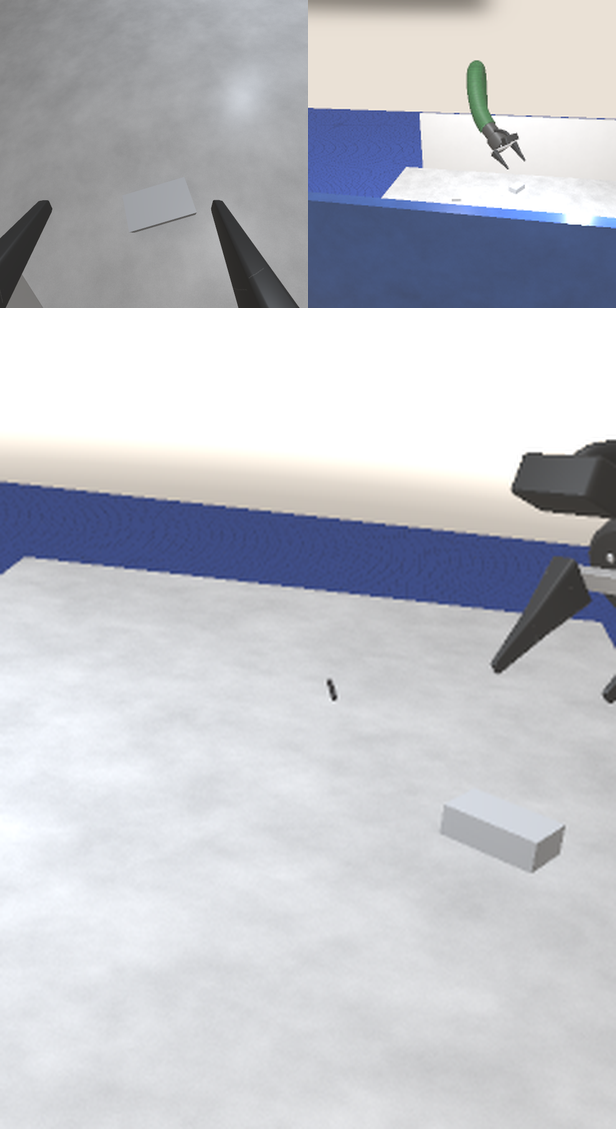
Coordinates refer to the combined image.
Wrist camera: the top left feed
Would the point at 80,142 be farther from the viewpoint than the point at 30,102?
no
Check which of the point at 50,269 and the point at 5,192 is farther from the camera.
the point at 5,192
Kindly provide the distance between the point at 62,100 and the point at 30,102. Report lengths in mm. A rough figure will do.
49 mm
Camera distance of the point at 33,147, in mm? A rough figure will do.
231 mm
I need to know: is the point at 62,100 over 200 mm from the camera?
yes
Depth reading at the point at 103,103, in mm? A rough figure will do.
243 mm
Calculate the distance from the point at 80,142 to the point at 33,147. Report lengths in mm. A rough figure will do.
62 mm
